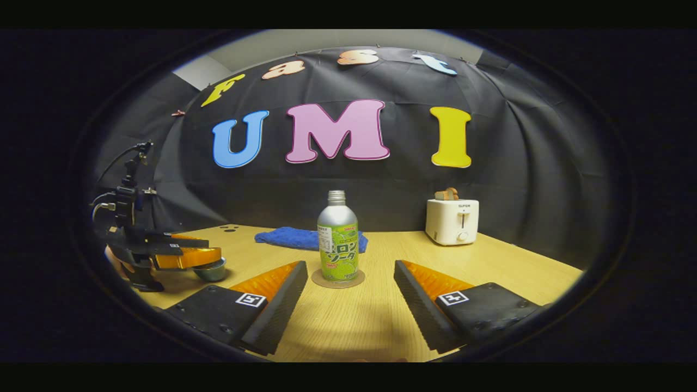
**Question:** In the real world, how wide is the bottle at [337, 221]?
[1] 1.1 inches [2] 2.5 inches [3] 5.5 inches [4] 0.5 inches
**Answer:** [2] 2.5 inches

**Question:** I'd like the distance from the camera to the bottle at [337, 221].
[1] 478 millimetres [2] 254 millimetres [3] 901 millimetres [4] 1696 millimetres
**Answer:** [2] 254 millimetres

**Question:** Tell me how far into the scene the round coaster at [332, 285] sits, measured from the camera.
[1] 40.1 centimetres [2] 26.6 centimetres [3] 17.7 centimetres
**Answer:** [2] 26.6 centimetres

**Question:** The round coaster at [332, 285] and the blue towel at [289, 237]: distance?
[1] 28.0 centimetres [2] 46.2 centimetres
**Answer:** [1] 28.0 centimetres

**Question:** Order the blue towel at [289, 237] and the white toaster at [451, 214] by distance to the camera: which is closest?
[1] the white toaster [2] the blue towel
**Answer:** [1] the white toaster

